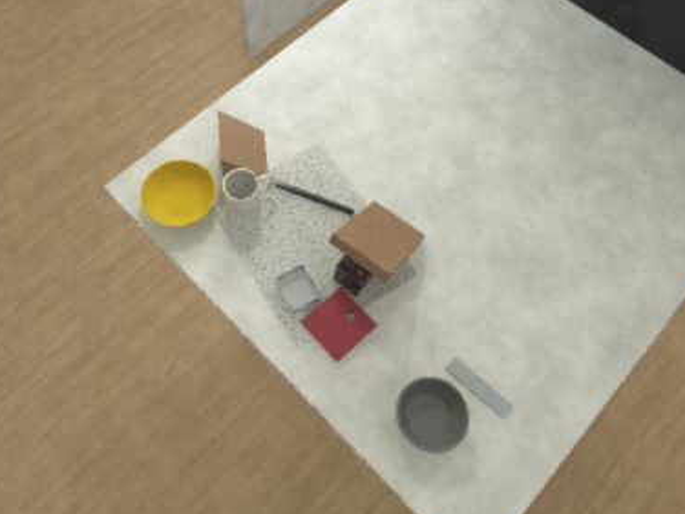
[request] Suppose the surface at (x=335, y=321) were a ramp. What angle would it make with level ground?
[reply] around 0°
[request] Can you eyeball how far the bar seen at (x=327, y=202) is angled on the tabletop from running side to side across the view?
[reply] around 21°
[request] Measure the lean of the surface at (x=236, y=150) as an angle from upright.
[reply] around 47°
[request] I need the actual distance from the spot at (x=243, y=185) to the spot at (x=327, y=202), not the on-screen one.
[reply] around 16.8 centimeters
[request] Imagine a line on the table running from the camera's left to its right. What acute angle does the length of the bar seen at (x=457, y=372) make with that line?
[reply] around 41°
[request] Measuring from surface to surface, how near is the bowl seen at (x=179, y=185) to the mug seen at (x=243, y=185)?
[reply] around 1.7 centimeters
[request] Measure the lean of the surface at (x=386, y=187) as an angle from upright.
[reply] around 90°
